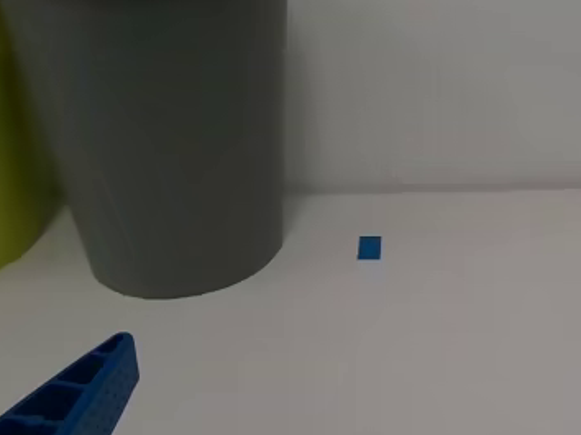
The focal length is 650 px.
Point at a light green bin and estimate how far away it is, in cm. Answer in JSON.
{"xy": [12, 141], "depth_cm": 50.8}
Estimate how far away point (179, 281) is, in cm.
47.0
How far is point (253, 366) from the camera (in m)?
0.407
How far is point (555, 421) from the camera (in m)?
0.362
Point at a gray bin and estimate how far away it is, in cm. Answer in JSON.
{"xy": [158, 115], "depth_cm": 41.1}
